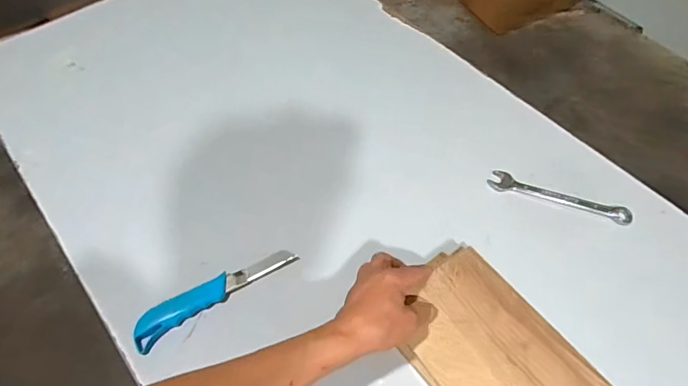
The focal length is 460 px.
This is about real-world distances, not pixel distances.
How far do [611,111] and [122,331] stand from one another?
2083 millimetres

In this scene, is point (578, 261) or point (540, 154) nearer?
point (578, 261)

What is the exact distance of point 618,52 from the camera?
215.0 cm

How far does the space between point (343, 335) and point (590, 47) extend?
2336 mm

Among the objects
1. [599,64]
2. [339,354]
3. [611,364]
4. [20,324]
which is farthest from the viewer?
[599,64]

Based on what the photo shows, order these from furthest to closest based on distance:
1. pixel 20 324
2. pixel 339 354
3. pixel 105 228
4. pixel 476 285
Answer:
pixel 20 324 > pixel 105 228 > pixel 476 285 > pixel 339 354

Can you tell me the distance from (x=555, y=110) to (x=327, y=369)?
6.085ft

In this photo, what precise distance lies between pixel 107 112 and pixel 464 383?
72.2cm

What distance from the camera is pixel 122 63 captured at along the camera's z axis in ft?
2.80

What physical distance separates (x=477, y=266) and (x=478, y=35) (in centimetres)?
201.0

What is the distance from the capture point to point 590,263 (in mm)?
646

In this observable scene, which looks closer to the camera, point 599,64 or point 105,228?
point 105,228

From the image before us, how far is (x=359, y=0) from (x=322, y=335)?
2.416ft

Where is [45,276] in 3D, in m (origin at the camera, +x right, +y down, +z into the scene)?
(-1.028, 0.288, 1.576)

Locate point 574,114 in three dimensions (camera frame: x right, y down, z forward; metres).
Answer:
(0.979, -0.335, 1.938)

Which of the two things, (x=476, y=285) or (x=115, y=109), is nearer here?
(x=476, y=285)

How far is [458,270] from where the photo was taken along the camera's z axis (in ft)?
1.78

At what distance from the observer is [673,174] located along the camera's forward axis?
190.9 centimetres

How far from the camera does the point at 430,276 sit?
1.778ft

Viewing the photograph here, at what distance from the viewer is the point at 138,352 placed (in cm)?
55.0

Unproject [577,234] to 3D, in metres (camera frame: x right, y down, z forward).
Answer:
(0.334, 0.060, 0.654)

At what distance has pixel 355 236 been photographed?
2.083ft

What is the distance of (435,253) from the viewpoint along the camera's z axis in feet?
2.01
